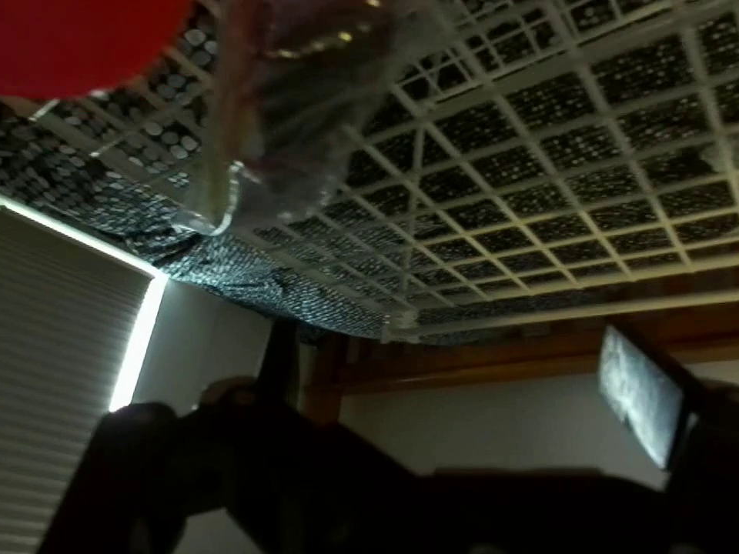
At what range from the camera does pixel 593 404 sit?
3.250 feet

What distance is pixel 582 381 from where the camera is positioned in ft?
3.350

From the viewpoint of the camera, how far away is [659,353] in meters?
0.139

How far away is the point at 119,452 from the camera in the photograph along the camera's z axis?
95mm

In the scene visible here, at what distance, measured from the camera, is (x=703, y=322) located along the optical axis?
86.9 cm

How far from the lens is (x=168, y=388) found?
959 mm

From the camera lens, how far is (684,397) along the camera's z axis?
12.8 centimetres

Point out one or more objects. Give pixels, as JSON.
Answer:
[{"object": "cable", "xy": [326, 88]}, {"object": "plastic packet", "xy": [303, 120]}, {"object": "top rack", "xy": [613, 311]}]
